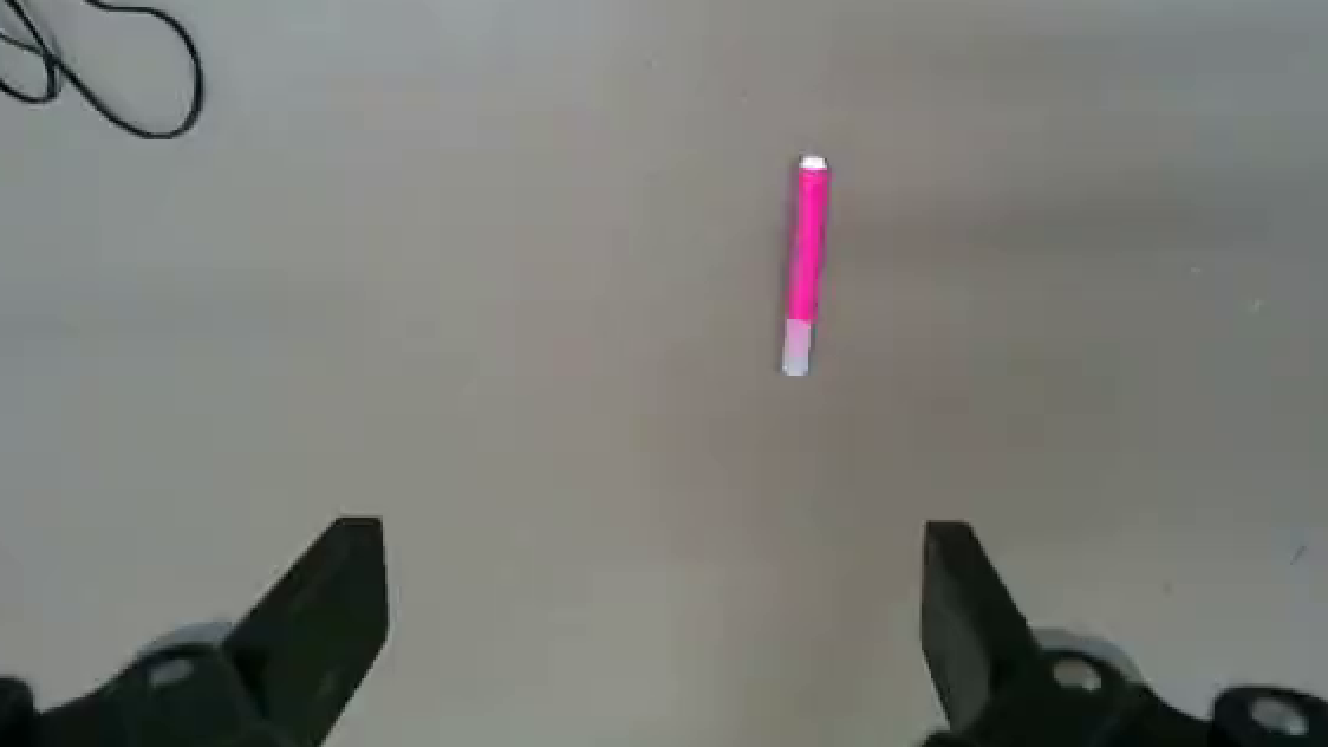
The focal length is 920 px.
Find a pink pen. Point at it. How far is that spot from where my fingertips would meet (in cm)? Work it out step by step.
Where the fingertips would meet: pixel (660, 535), depth ≈ 15.6 cm
Pink pen: pixel (802, 313), depth ≈ 54.4 cm
Forward = object depth - fingertip depth = 54.4 - 15.6 = 38.8 cm
Right of the fingertips ≈ 6.4 cm
Down from the fingertips ≈ -0.6 cm
Straight-line distance = sqrt(forward^2 + right^2 + down^2) = sqrt(38.8^2 + 6.4^2 + (-0.6)^2) = 39.3 cm
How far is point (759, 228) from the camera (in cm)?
54.2
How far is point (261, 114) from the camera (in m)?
0.538
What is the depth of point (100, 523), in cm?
60.7
